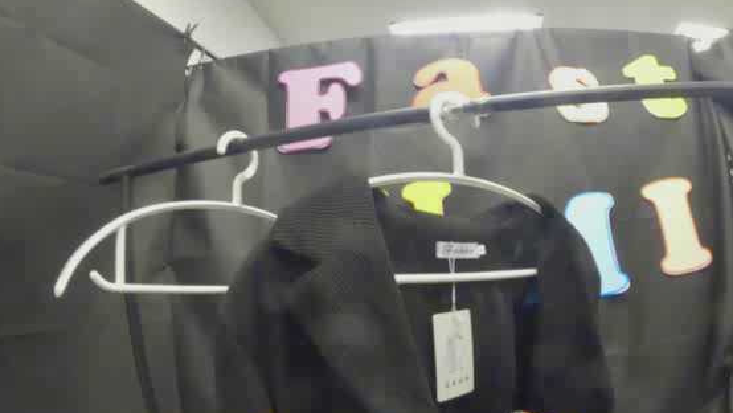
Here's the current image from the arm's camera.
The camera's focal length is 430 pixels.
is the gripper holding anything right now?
no gripper is clearly visible in the shot, so i can't see it holding or touching anything.

what depth is point <455, 408> at
Use a full sentence.
The z-distance from the camera to point <455, 408> is 363 mm.

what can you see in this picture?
there's a dark garment with a tag, two white hangers, a black rail, a dark curtain-like backdrop with colorful letters, and some ceiling lights.

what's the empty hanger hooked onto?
it's hooked onto the dark rail, to the left of the other hanger.

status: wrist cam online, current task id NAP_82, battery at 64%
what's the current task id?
the current task id is NAP_82.

Which object lies further away from the lens, point <123, 130> or point <373, 122>? Use a full sentence.
Of point <123, 130> and point <373, 122>, the one with the larger depth is point <123, 130>.

Which would the camera see as farther away: point <310, 33> or point <560, 144>? Use a full sentence.
Of point <310, 33> and point <560, 144>, the more distant from the viewpoint is point <310, 33>.

hey which is further back, the black rail @ <609, 94> or the black jacket @ <343, 368>
Use a full sentence.
Out of the black rail @ <609, 94> and the black jacket @ <343, 368>, the one further from the camera is the black rail.

